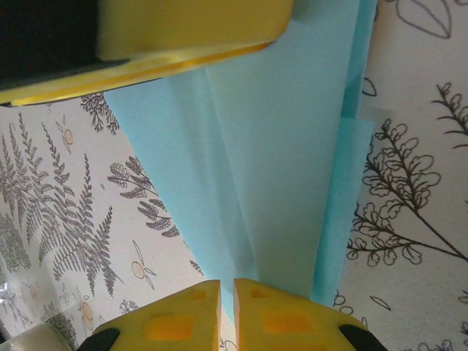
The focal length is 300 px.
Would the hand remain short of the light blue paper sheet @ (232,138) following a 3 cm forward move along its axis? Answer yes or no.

no

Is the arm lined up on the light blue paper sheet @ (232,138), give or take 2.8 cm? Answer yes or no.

no

